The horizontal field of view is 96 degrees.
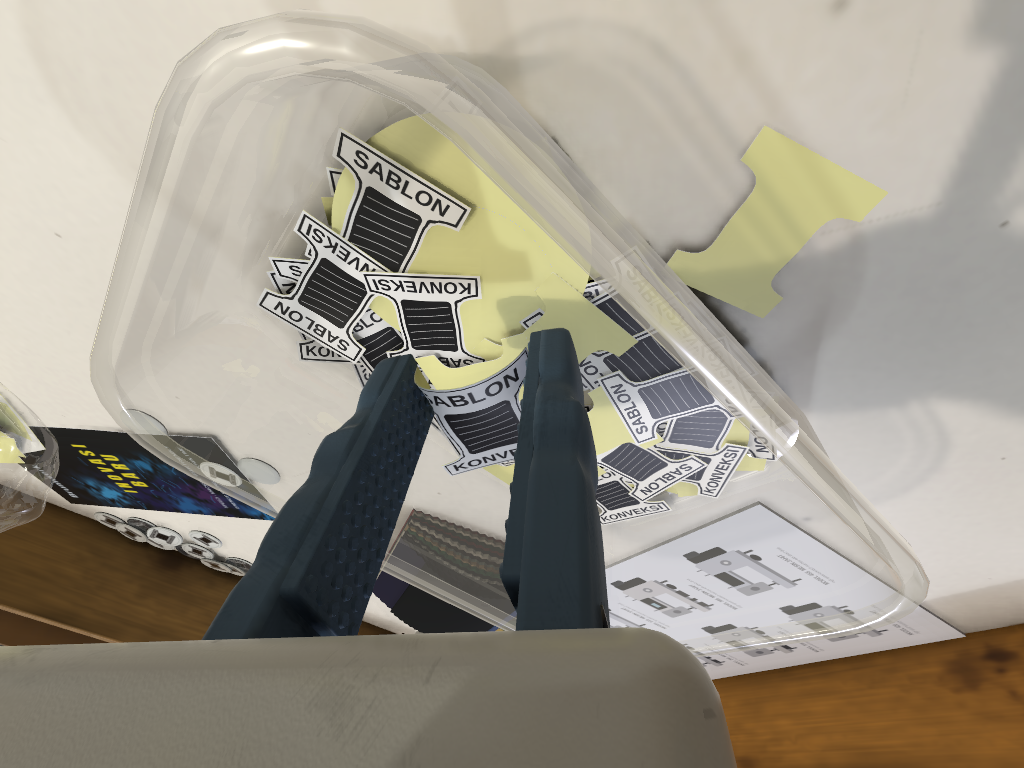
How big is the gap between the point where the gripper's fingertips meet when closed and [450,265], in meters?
0.056

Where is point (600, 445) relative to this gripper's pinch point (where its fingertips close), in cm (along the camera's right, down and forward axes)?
(3.5, 3.5, 8.2)

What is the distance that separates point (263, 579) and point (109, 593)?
44.1 centimetres

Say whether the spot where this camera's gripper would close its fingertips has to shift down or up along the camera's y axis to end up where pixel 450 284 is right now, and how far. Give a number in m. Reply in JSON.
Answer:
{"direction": "up", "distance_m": 0.030}

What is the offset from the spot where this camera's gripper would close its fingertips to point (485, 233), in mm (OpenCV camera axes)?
(-16, -45, 20)

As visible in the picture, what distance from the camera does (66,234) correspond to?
0.196 meters

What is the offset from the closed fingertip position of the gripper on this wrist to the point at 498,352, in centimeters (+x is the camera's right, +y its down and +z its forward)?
(-1.3, -0.7, 5.5)

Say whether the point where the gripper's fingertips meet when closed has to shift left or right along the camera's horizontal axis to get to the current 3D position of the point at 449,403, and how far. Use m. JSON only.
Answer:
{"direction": "left", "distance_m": 0.025}

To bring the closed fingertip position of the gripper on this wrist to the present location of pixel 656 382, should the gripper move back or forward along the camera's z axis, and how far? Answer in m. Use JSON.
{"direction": "forward", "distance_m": 0.053}

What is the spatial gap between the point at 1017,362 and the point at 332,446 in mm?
236

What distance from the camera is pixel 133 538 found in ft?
1.337

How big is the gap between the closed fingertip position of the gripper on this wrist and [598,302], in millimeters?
49

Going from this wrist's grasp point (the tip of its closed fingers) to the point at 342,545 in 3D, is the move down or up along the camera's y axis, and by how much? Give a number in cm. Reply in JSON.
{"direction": "down", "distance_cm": 3.8}

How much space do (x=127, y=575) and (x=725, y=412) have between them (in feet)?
1.601

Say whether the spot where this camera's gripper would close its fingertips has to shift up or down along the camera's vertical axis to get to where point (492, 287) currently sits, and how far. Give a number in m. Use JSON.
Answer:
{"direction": "up", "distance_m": 0.029}

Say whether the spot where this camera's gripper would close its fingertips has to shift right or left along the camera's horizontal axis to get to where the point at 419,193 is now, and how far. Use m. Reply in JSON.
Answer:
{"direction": "left", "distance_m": 0.037}

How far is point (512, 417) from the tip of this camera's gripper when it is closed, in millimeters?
19

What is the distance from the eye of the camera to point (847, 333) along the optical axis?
0.565 feet

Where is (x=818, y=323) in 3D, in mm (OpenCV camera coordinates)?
(113, -22, 171)

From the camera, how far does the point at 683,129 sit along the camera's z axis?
13.5cm
